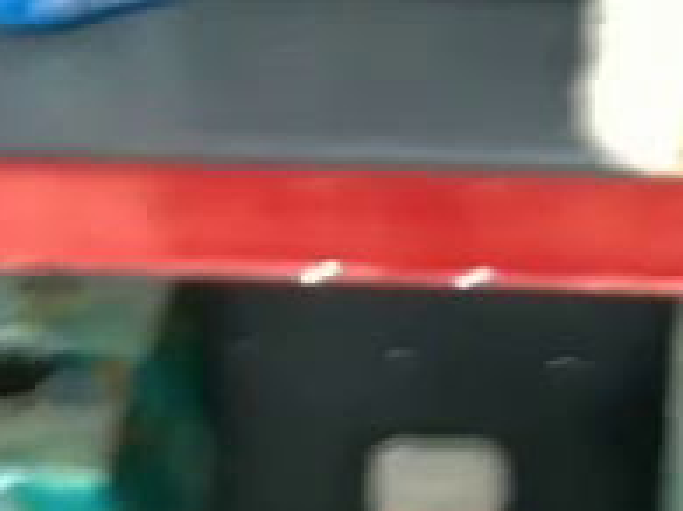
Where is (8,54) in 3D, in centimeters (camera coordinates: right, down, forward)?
(-13.9, -8.2, 48.1)

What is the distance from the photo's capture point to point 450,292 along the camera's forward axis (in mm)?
789

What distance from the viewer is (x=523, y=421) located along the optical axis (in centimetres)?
84.0

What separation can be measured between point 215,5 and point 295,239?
0.15 m

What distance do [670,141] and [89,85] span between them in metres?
0.22

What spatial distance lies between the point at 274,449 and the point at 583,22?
17.18 inches

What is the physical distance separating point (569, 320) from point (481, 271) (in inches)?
15.57

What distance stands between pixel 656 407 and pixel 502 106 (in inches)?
17.80

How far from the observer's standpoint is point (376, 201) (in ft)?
1.36

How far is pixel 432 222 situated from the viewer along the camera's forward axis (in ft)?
1.36

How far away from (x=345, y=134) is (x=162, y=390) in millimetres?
313

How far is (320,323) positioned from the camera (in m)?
0.81

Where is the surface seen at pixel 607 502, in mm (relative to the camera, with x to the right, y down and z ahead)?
(189, 178, 803)

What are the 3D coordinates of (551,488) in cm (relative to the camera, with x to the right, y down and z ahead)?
(15.1, 17.0, 81.2)

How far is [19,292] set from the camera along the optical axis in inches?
26.92

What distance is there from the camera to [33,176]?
16.49 inches

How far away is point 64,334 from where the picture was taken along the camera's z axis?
65.2 cm

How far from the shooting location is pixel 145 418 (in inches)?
25.78
